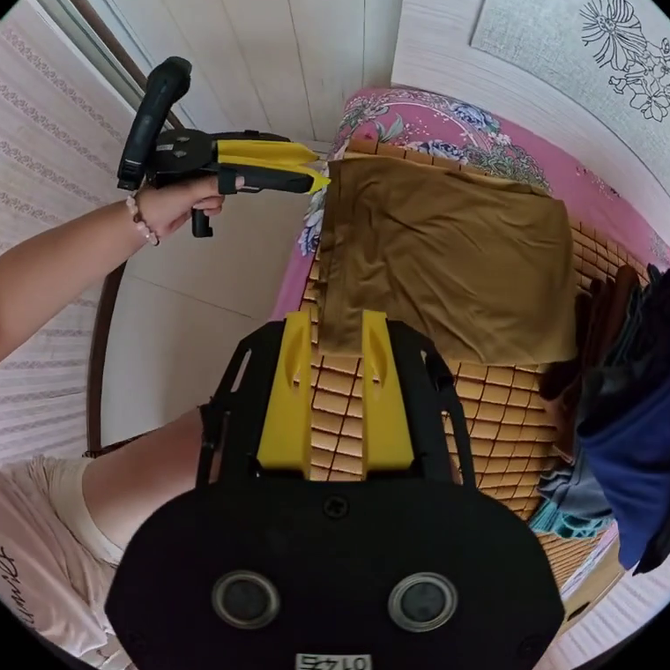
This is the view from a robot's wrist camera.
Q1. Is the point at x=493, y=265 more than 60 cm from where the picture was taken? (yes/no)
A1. no

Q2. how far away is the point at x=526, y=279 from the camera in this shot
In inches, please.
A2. Somewhere near 10.8 in.

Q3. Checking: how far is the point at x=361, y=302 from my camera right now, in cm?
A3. Approximately 29.0 cm.

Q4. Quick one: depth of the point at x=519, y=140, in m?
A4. Its depth is about 0.308 m.

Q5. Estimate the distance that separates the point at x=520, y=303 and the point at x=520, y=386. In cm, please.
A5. Approximately 11.7 cm.

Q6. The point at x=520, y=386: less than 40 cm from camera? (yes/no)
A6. yes

